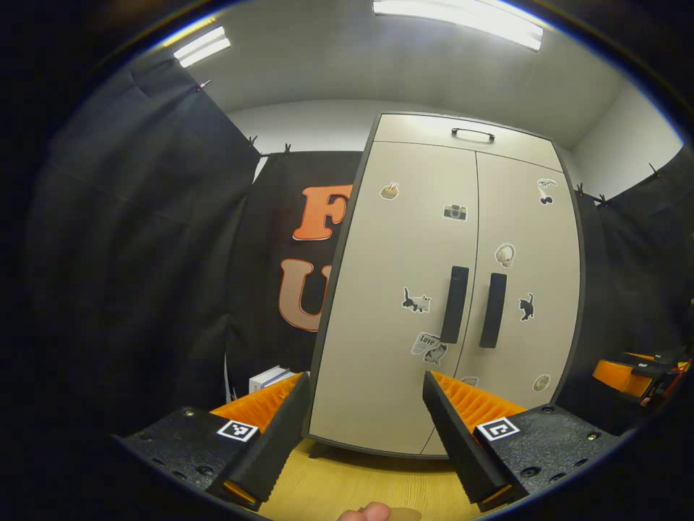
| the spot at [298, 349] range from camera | 86.9 cm |
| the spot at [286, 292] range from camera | 91.8 cm |
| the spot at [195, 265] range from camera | 71.9 cm |
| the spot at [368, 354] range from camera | 36.7 cm |
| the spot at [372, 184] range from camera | 45.7 cm |
